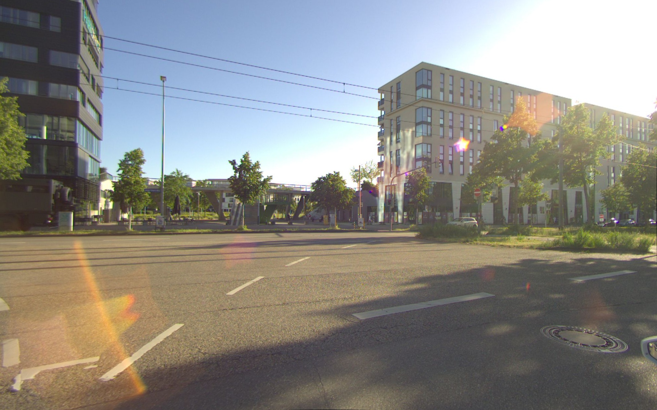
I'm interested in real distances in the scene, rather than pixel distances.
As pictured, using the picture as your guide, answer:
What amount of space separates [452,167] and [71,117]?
5264 cm

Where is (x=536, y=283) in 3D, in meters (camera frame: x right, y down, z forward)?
(4.17, 1.49, 6.83)

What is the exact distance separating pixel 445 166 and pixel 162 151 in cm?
4463

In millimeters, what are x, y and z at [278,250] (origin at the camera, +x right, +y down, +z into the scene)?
(-1694, 1340, 10920)

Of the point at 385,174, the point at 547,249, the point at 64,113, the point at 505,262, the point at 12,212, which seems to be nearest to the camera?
the point at 505,262

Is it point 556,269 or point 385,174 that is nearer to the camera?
point 556,269

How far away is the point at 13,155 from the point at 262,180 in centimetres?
1663

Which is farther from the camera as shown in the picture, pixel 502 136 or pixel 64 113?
pixel 64 113

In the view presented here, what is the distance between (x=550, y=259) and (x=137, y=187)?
25.7 m

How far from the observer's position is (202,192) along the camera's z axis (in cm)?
7592

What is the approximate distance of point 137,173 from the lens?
25.6 meters

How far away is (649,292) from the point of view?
20.4ft

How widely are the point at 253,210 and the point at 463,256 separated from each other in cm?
3965

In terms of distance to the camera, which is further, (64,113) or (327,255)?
(64,113)

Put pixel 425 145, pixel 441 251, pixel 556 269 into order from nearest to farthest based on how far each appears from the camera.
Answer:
pixel 556 269 → pixel 441 251 → pixel 425 145

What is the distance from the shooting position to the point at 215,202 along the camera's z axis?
231ft

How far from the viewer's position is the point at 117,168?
25.4m

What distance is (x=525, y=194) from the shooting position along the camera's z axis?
44.7 m

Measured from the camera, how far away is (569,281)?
285 inches

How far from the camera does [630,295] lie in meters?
6.02

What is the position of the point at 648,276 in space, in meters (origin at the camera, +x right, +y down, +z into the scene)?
(7.46, 1.57, 7.91)

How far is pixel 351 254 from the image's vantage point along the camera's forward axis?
1041cm

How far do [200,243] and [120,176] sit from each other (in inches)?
624
